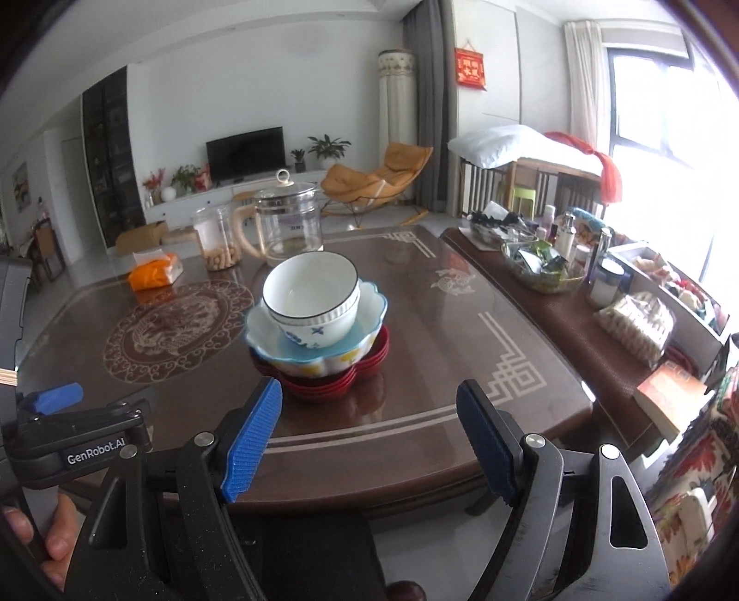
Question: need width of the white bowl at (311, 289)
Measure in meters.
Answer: Around 0.111 meters

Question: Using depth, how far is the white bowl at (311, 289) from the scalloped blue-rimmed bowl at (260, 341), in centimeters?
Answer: Around 8.9 centimeters

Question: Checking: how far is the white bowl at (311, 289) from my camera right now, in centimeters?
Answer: Around 34.4 centimeters

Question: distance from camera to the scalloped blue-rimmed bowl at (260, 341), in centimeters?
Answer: Around 31.9 centimeters

